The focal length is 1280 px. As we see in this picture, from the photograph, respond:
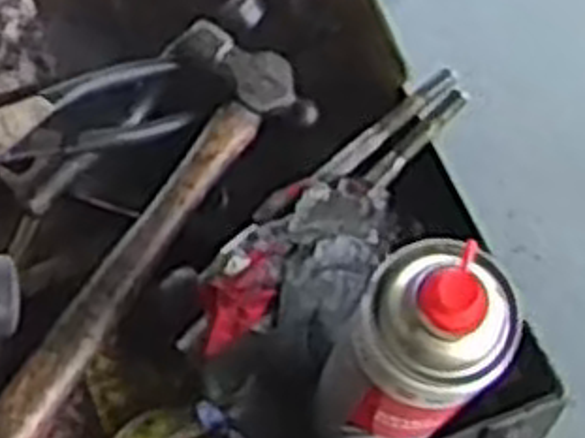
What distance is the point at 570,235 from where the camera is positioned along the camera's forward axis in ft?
5.118

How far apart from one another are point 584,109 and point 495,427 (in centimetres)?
111.2

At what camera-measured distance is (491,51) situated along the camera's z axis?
1.802 meters

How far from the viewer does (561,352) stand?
1.546m

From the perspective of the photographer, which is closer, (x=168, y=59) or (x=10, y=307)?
(x=10, y=307)

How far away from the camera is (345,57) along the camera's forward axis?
78.4 centimetres

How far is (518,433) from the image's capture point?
68.3 centimetres

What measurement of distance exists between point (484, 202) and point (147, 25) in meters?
0.940

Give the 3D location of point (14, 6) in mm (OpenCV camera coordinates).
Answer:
(-178, -136, 825)

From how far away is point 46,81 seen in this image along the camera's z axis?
0.790 m

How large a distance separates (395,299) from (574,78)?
51.17 inches

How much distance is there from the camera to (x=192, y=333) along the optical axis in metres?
0.692

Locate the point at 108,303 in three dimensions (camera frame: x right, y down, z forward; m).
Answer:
(-0.100, 0.046, 0.697)

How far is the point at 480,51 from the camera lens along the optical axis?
70.66 inches

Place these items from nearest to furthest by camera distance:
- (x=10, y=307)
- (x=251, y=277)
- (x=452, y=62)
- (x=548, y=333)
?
(x=10, y=307) → (x=251, y=277) → (x=548, y=333) → (x=452, y=62)

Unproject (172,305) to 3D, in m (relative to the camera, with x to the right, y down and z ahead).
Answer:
(-0.066, 0.048, 0.703)

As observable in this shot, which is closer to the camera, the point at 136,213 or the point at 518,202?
the point at 136,213

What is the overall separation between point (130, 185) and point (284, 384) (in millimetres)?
153

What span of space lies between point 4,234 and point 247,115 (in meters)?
0.157

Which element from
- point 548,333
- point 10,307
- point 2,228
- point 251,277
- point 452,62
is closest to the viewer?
point 10,307

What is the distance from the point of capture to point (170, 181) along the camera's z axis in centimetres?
73.5

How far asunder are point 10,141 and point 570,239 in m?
0.979

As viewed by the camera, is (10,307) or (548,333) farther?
(548,333)
